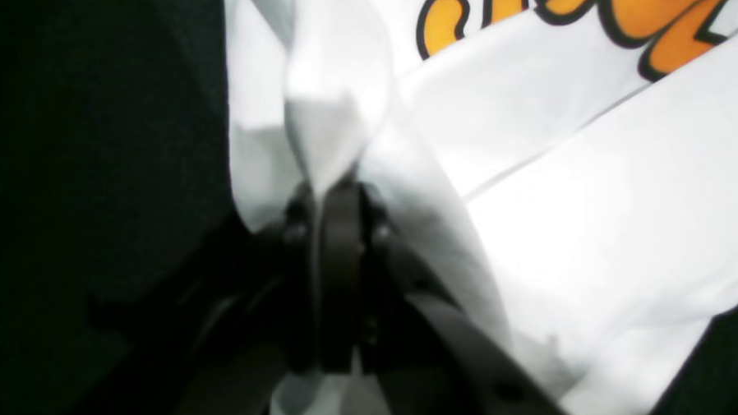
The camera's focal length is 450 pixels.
In this image, the depth of the spot at (650,57) is roughly 15.7 centimetres.
The distance of the spot at (221,213) from the spot at (661,47) is about 16.4 centimetres.
In this image, the depth of the spot at (45,187) is roughly 18.0 centimetres.
The distance between the lens and the spot at (437,114) is 14.9 centimetres.
In this image, the depth of the spot at (661,47) is roughly 15.6 centimetres.
The camera is separated from the spot at (458,139) by 15.2 centimetres.
The estimated depth of the spot at (680,304) from the camera is 15.8 centimetres.
The camera is separated from the spot at (221,213) by 17.7 centimetres.
